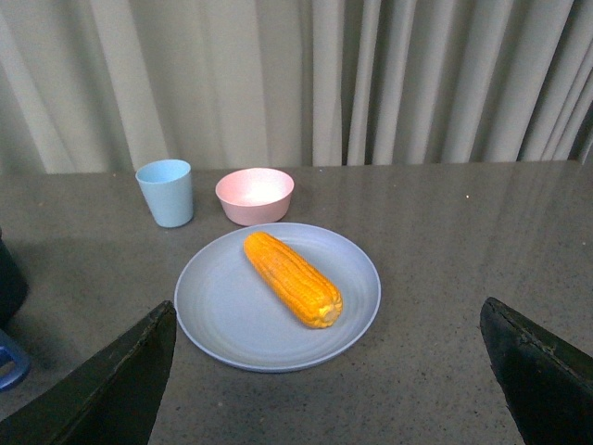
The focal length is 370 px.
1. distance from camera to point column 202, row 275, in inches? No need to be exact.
17in
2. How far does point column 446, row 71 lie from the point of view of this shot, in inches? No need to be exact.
25in
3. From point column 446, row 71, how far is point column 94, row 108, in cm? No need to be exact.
64cm
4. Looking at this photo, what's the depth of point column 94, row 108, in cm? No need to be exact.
67cm
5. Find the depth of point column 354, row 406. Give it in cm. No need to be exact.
32cm
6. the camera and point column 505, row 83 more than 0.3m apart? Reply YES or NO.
YES
